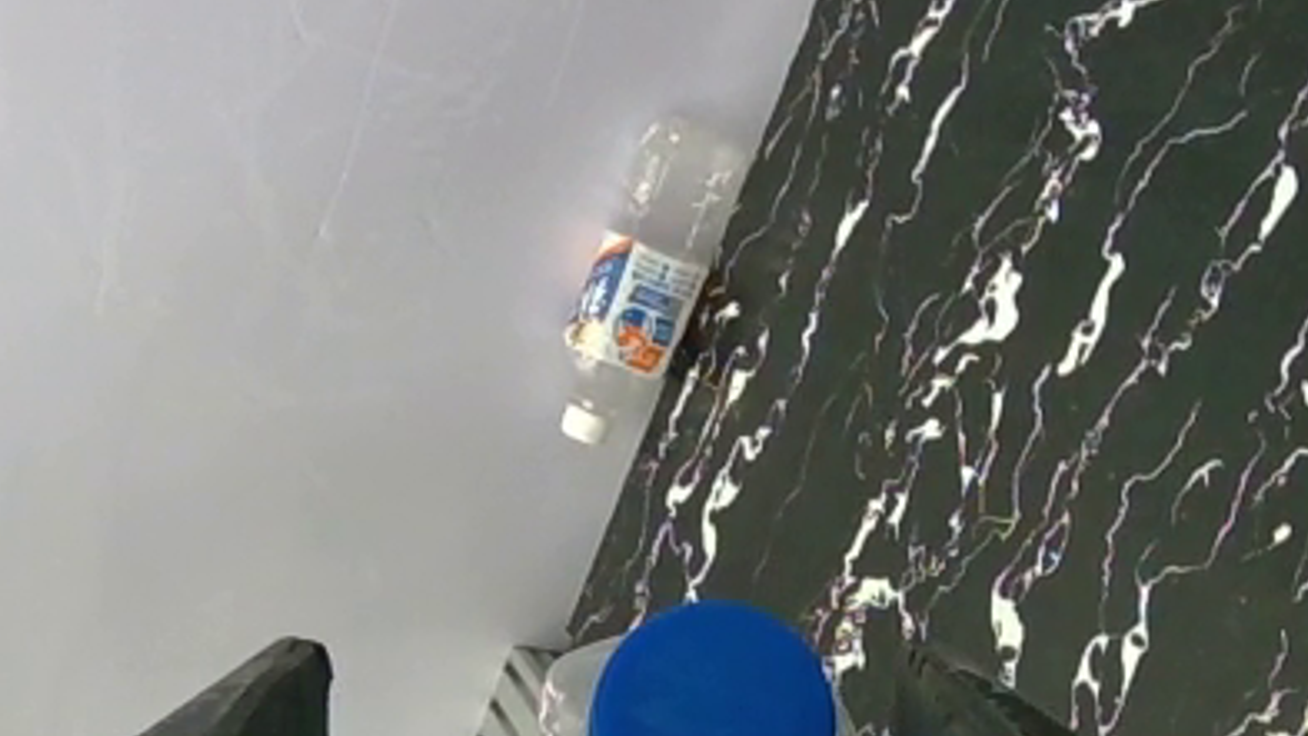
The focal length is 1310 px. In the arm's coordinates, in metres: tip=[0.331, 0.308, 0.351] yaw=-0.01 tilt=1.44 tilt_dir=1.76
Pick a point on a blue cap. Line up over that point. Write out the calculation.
Blue cap: pixel (710, 711)
Going straight down, the gripper lands at: (698, 693)
Offset right in the image: about 0.001 m
Offset up in the image: about -0.002 m
Image right, in the arm's axes = (cos(yaw), sin(yaw)) = (cos(-0.01), sin(-0.01)) = (1.000, -0.010)
Image up, in the arm's axes = (-sin(yaw), cos(yaw)) = (0.010, 1.000)
Move = offset right * image right + offset up * image up = 0.001 * (1.000, -0.010) + (-0.002) * (0.010, 1.000) = (0.001, -0.002) m
Goal = tip + move = (0.331, 0.308) + (0.001, -0.002) = (0.332, 0.306) m
Length of the move = sqrt(0.001^2 + (-0.002)^2) = 0.002 m
Lined up before the move (within 0.02 m)? 0.002 < 0.02, so yes
